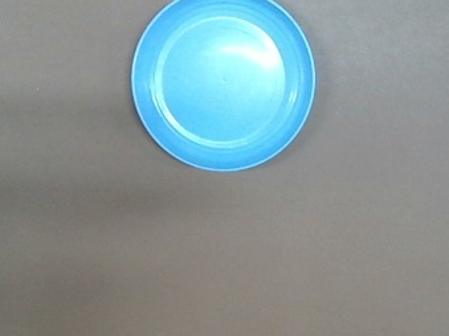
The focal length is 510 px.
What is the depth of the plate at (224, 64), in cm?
55.2
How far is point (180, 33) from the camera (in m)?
0.556
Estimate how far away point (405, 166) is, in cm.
59.7
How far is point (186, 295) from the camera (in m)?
0.626
